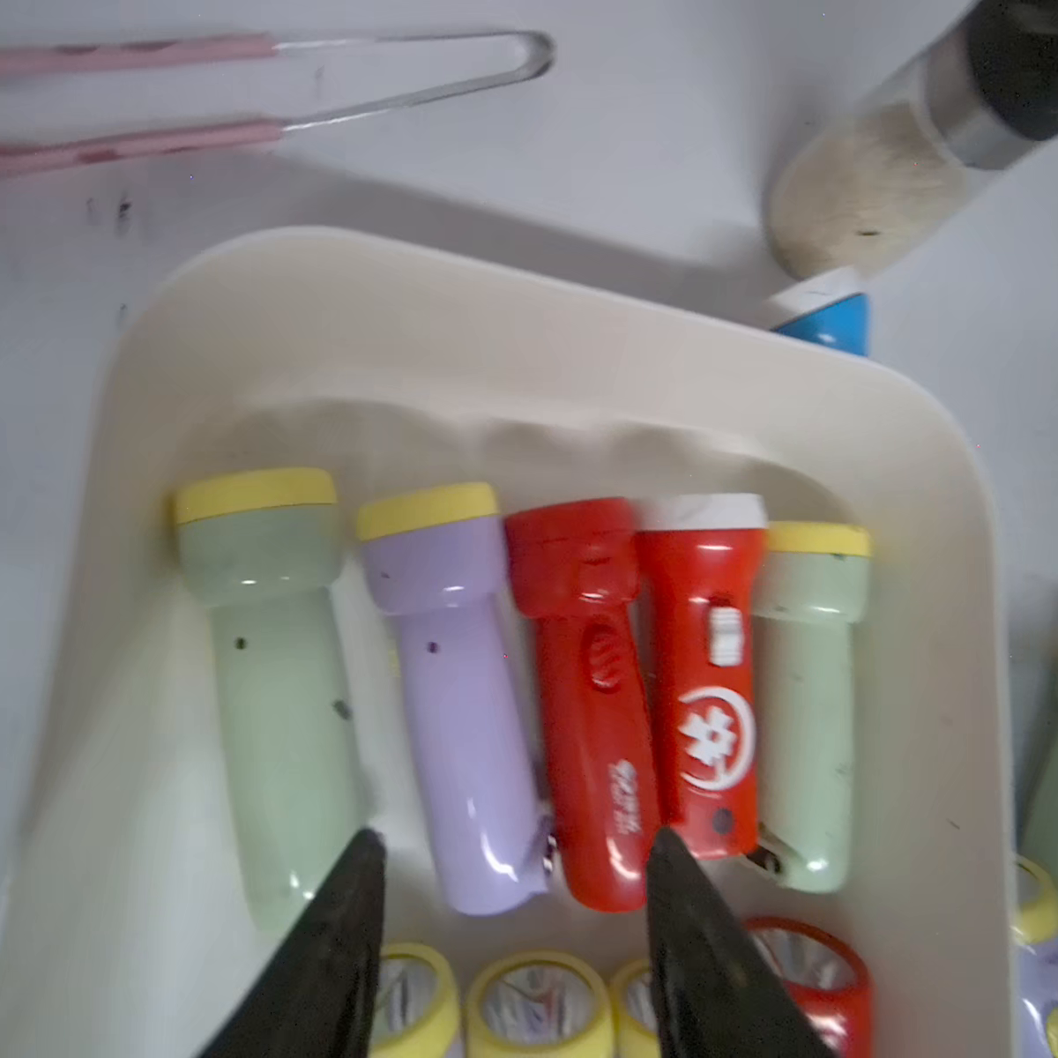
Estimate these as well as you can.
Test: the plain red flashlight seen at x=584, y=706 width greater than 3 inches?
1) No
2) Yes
1
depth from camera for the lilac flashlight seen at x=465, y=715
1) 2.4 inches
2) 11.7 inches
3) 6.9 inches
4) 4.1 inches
3
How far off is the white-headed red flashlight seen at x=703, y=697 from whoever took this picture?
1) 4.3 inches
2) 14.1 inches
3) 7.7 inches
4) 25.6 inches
3
